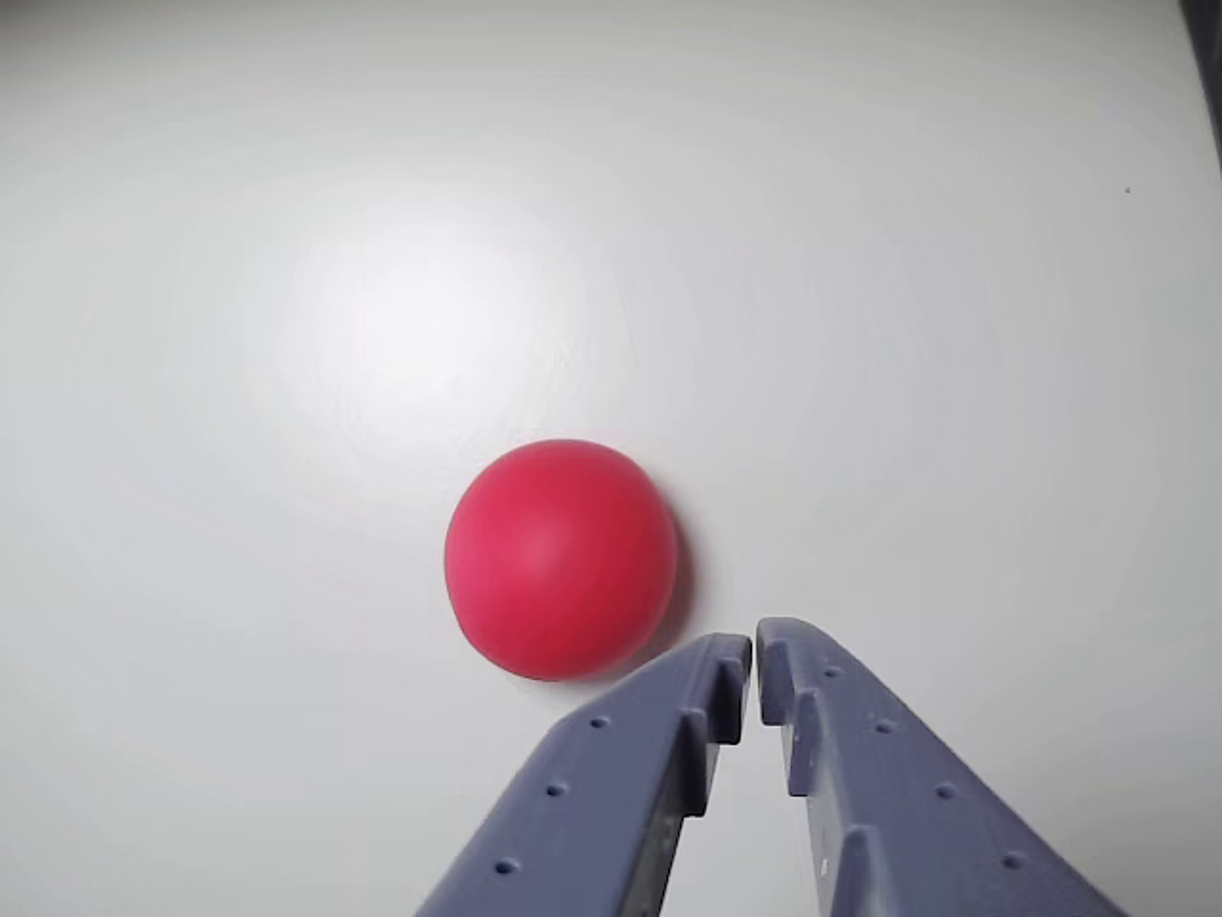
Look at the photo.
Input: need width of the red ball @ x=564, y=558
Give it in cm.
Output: 5.7
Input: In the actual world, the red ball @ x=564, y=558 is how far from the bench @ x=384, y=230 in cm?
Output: 13.3
